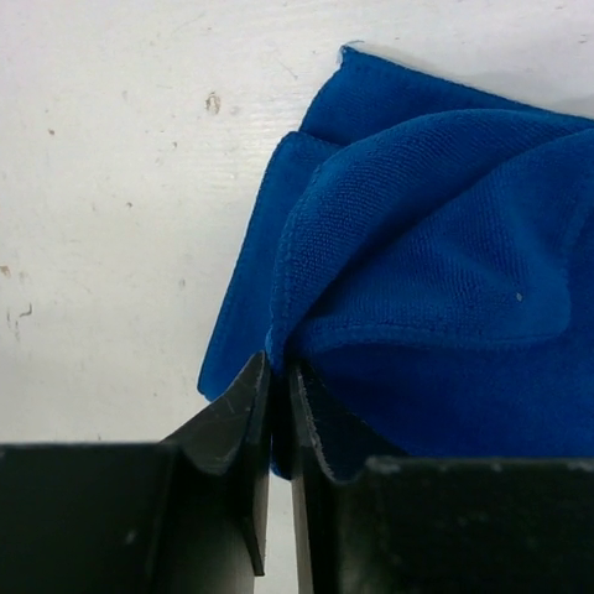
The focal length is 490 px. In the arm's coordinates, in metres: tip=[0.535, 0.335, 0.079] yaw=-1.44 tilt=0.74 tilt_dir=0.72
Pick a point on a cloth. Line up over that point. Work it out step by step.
Cloth: at (295, 297)
Spot straight below the gripper: (345, 313)
Gap right in the image ≈ 0.006 m (measured parallel to the ground, though from here the point appears left of the landing spot)
Gap up in the image ≈ 0.022 m
Image right, in the arm's axes = (cos(yaw), sin(yaw)) = (cos(-1.44), sin(-1.44)) = (0.130, -0.991)
Image up, in the arm's axes = (-sin(yaw), cos(yaw)) = (0.991, 0.130)
Move = gap right × image right + gap up × image up = 0.006 × (0.130, -0.991) + 0.022 × (0.991, 0.130) = (0.023, -0.003) m
New position = tip + move = (0.535, 0.335) + (0.023, -0.003) = (0.558, 0.332) m
Length of the move = √(0.023² + (-0.003)²) = 0.023 m
Lined up already (within 0.02 m)? 0.023 ≥ 0.02, so no
